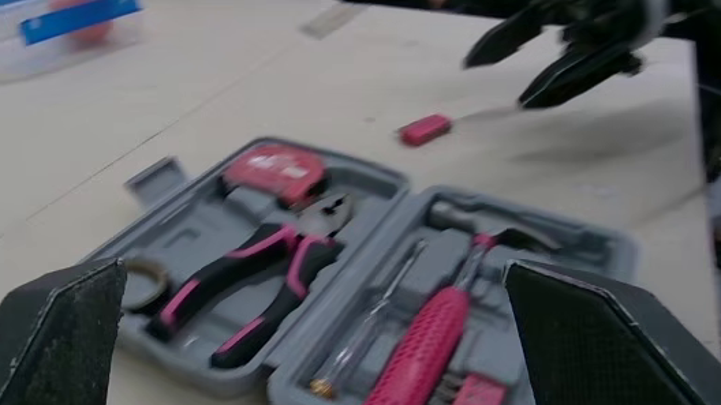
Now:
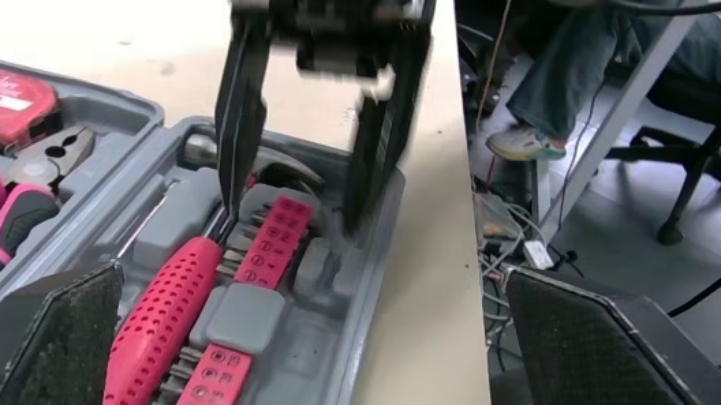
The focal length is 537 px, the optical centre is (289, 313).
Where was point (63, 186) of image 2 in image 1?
[337, 239]
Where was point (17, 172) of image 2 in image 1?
[302, 227]
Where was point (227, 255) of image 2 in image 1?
[475, 303]
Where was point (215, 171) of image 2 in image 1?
[458, 232]
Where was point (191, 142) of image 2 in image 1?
[436, 208]
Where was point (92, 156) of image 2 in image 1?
[357, 216]
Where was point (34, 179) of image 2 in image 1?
[315, 232]
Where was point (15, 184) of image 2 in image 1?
[303, 237]
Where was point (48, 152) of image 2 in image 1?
[323, 211]
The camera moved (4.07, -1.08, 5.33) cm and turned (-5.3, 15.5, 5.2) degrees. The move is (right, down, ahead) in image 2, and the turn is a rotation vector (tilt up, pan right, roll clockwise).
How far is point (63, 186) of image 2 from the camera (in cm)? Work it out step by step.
Same point in image 1: (337, 239)
Lens distortion: small
Corrected for the turn = (337, 239) rotated by (5.3, -15.5, -5.2) degrees = (181, 188)
Disparity in x = 181 - 63 = 118 px
Pixels from centre = 181 - 289 = -108 px
Depth = (focal length * move right - pixels from centre * move ahead) / disparity = (537 * 4.07 - (-108) * 5.33) / 118 = (2185.59 - (-575.64)) / 118 = 2761.23 / 118 = 23.4 cm
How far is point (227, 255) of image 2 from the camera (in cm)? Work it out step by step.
Same point in image 1: (475, 303)
Lens distortion: small
Corrected for the turn = (475, 303) rotated by (5.3, -15.5, -5.2) degrees = (320, 245)
Disparity in x = 320 - 227 = 93 px
Pixels from centre = 320 - 289 = 31 px
Depth = (focal length * move right - pixels from centre * move ahead) / disparity = (537 * 4.07 - 31 * 5.33) / 93 = (2185.59 - 165.23) / 93 = 2020.36 / 93 = 21.7 cm
